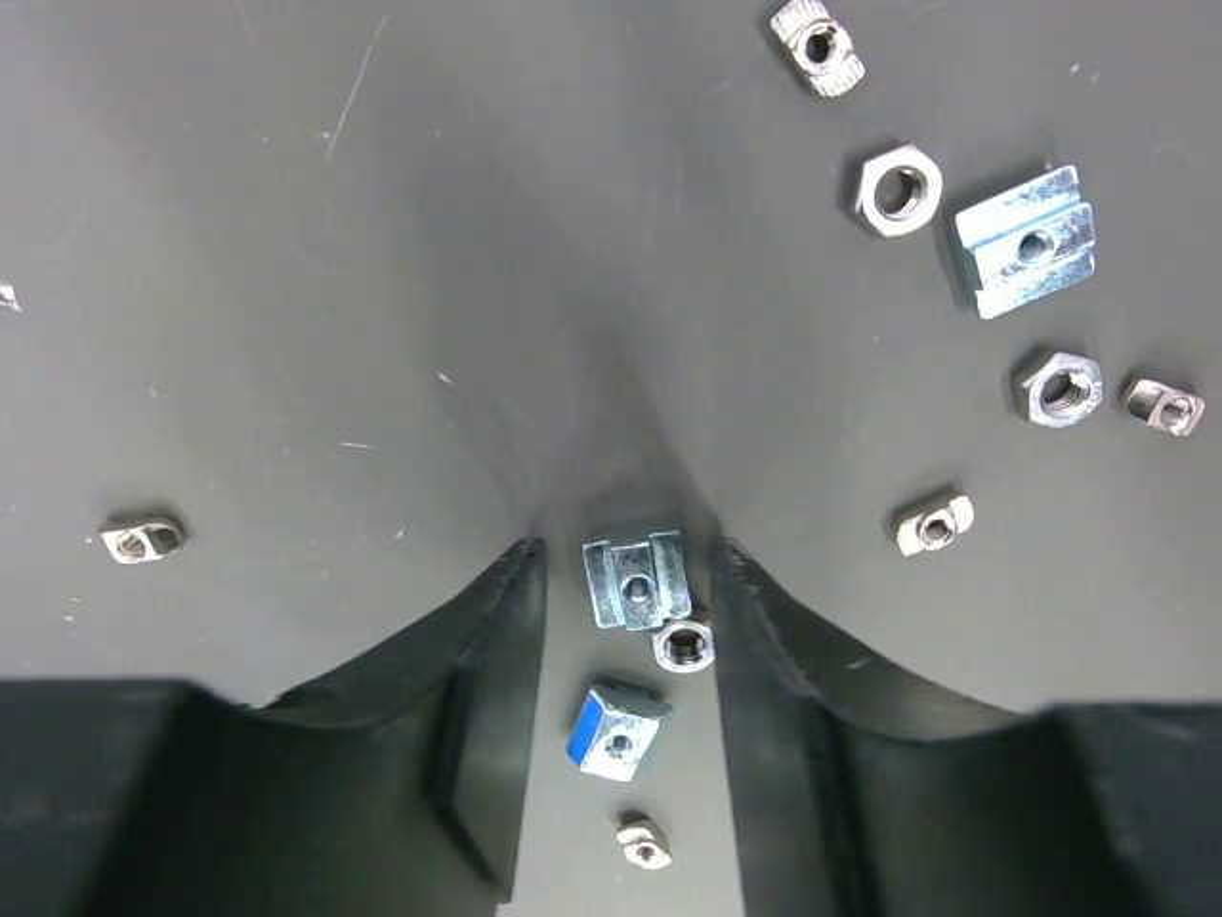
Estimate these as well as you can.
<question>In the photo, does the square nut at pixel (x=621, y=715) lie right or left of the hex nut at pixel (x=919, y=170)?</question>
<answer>left</answer>
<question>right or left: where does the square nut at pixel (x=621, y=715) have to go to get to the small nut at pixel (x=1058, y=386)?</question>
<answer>right</answer>
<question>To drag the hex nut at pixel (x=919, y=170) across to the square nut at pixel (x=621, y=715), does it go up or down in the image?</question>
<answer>down</answer>
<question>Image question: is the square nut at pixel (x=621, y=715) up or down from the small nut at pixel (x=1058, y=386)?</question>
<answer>down</answer>
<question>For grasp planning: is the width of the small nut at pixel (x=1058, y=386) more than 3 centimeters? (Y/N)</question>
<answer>N.</answer>
